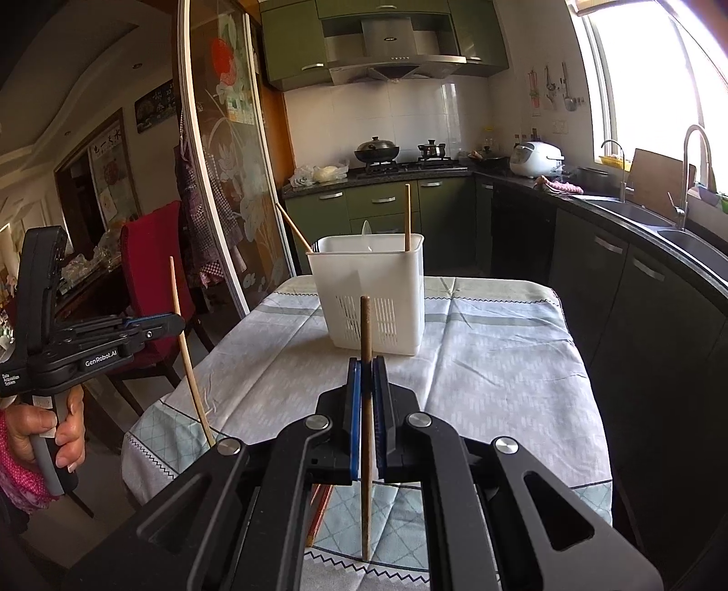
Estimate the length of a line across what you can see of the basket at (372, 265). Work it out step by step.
True size: about 13.8 cm
Edges: (318, 295), (423, 294)
Size in the image = sqrt((423 - 318)^2 + (295 - 294)^2) = 105 px
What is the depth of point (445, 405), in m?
0.30
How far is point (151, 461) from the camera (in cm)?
24.9
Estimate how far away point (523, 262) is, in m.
1.23
